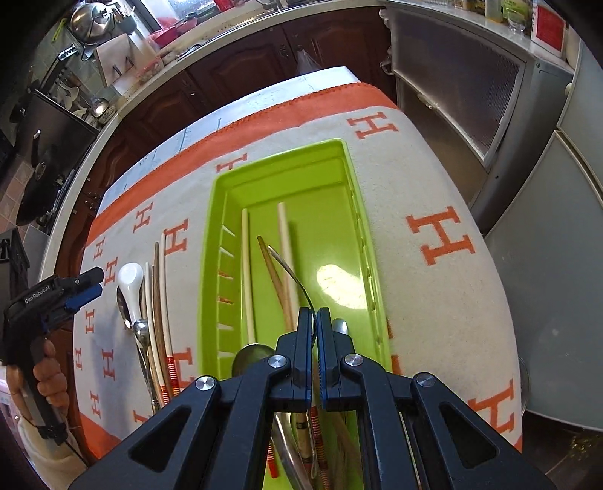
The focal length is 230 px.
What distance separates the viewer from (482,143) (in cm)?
38.5

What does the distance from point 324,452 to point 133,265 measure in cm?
29.8

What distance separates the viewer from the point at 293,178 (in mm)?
196

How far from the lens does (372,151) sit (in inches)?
8.28

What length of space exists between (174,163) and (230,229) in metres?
0.24

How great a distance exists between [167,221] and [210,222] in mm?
146

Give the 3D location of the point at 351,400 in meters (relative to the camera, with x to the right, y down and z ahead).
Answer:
(0.013, 0.047, 0.066)

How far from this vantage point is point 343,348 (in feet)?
0.29

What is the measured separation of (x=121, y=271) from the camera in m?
0.22

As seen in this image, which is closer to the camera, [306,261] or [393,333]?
[393,333]

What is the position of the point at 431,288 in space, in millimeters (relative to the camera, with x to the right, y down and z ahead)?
(87, 22, 151)

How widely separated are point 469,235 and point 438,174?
0.07 m

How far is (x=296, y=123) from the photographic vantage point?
0.26 metres

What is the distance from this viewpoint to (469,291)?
142 mm

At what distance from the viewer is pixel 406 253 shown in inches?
6.53

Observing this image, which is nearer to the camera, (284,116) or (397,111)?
(397,111)

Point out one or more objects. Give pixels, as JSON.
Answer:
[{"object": "fork", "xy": [290, 270]}, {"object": "green tray", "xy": [341, 166]}]

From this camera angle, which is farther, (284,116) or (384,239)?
(284,116)
